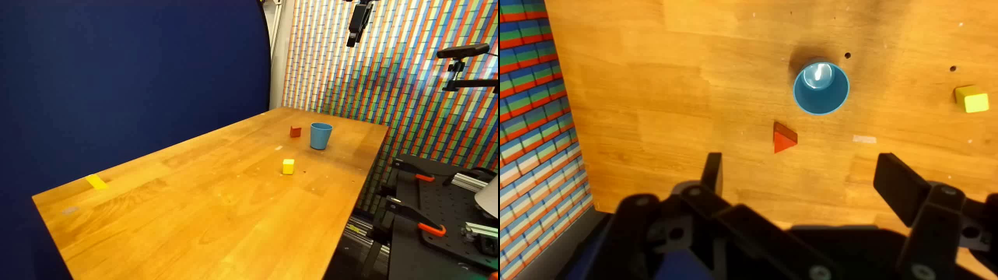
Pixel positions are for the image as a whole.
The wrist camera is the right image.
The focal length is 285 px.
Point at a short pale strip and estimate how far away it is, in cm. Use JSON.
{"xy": [864, 139], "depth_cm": 52.2}
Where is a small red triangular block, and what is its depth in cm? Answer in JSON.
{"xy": [784, 139], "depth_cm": 50.6}
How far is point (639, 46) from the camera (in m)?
0.52
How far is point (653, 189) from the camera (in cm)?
66.8
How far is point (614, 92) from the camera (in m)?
0.57
